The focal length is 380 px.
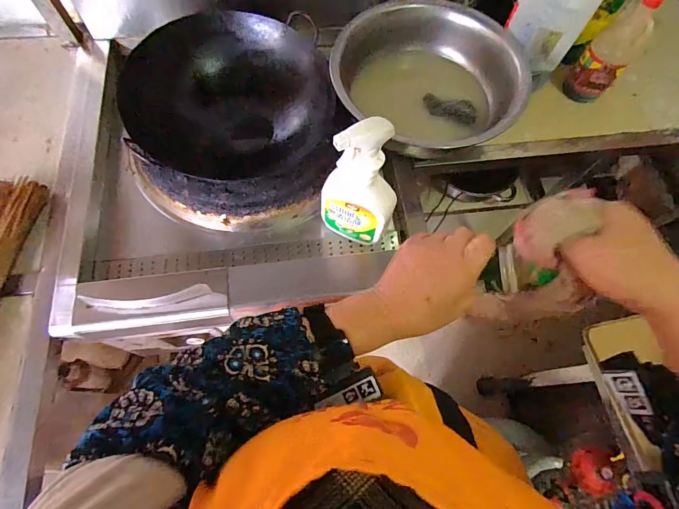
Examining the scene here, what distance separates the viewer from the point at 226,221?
0.69 m

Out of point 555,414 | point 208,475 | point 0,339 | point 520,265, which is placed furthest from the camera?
point 555,414

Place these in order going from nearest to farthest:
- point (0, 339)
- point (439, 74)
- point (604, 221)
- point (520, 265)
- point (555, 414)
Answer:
point (604, 221), point (520, 265), point (0, 339), point (439, 74), point (555, 414)

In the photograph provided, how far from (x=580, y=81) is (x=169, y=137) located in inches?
32.78

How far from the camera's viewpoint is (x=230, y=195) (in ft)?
2.20

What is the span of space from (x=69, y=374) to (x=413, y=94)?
1.09 metres

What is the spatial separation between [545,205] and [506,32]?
598 millimetres

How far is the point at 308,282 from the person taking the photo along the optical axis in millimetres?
667

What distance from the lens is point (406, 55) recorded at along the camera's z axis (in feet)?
2.59

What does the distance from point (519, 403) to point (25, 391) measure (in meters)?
1.27

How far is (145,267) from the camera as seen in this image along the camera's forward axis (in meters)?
0.68

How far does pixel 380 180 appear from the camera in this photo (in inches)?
23.58

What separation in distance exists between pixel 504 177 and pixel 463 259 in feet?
3.00

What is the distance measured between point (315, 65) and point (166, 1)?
0.47 metres

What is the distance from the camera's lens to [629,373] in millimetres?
300

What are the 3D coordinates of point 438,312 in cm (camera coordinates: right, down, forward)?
(9.4, 5.5, 35.5)

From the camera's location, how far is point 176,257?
2.265ft

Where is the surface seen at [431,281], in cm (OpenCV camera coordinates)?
(8.6, 2.6, 35.1)

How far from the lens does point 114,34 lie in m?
0.85

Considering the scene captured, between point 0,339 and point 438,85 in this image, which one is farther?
point 438,85

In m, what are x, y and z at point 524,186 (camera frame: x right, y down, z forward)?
(0.555, -0.203, 1.125)

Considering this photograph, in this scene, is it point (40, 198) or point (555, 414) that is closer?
point (40, 198)

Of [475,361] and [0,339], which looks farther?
[475,361]
